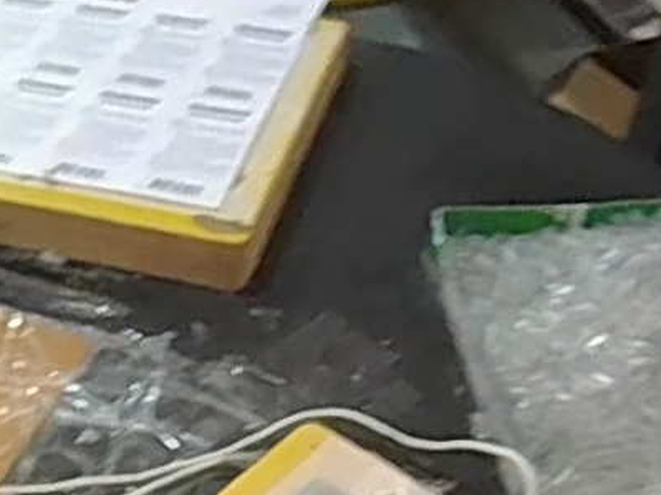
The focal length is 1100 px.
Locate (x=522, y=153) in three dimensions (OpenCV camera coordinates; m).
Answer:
(0.124, -0.061, 0.805)

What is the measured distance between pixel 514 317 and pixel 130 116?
27.5 centimetres

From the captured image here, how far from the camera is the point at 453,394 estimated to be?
61.0cm

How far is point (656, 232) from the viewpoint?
68.3 centimetres

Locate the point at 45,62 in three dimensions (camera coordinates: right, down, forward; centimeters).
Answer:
(-19.9, -13.1, 77.0)

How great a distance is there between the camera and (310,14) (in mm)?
840

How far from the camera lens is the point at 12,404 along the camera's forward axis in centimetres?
55.8

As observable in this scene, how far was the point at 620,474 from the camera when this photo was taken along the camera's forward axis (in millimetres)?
543

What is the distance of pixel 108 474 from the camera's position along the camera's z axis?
0.533 metres

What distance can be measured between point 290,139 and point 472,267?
0.504 ft

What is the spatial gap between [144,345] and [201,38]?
0.283 meters

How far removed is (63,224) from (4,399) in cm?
13.2

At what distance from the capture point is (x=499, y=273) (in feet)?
2.169

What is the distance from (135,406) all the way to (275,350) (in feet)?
0.290

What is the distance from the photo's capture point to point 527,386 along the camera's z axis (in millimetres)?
579

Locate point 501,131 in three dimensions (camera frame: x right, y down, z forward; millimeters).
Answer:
(111, -77, 816)

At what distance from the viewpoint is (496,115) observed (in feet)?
2.689
